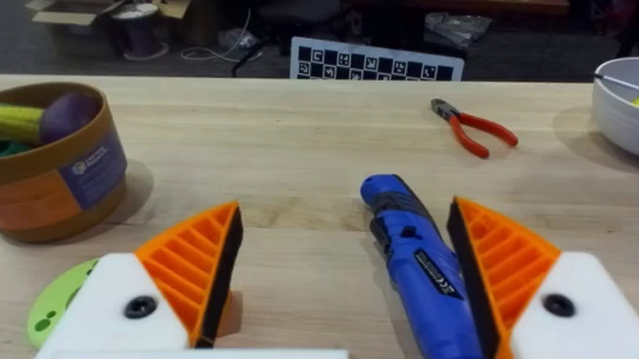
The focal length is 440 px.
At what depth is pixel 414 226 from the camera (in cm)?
34.7

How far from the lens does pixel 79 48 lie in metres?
3.102

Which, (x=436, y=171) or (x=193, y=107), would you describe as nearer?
(x=436, y=171)

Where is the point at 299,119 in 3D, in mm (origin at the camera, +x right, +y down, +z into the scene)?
(-25, -77, 564)

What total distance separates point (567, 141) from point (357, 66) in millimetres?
1121

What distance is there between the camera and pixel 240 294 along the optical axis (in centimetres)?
35.1

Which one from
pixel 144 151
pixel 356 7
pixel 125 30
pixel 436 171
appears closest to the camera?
pixel 436 171

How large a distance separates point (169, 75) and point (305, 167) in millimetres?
2628

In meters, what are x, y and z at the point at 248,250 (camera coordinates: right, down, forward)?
(-0.062, 0.062, 0.389)

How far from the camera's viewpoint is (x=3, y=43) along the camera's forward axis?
11.009ft

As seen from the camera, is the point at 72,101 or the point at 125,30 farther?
the point at 125,30

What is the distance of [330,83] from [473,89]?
0.203m

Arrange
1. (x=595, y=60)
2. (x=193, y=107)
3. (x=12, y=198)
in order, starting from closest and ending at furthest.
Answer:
(x=12, y=198)
(x=193, y=107)
(x=595, y=60)

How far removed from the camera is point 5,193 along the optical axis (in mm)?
357

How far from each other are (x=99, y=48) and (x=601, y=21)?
11.870ft

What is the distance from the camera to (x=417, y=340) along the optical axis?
29.2 centimetres

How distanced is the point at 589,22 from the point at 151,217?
3.742m

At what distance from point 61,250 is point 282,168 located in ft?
0.719

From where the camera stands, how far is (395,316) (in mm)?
329

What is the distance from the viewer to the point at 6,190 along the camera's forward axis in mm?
355

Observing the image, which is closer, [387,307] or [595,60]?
[387,307]

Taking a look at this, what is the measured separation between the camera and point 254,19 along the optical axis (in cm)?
312.3

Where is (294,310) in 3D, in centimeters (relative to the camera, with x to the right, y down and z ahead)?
(-1.9, 10.1, 33.7)
